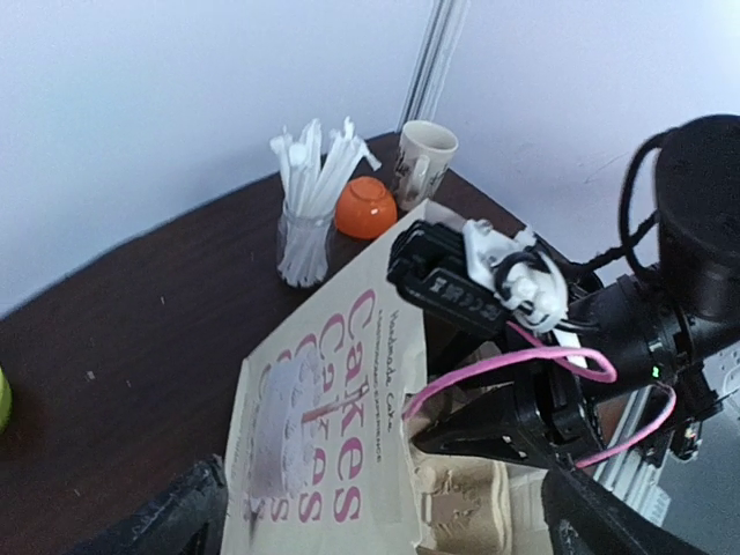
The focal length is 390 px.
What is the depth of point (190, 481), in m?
0.077
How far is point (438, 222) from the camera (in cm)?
15.4
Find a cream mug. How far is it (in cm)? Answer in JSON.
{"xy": [428, 147], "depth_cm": 55.1}
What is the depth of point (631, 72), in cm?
48.5
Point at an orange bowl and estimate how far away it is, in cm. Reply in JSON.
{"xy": [365, 207], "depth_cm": 57.9}
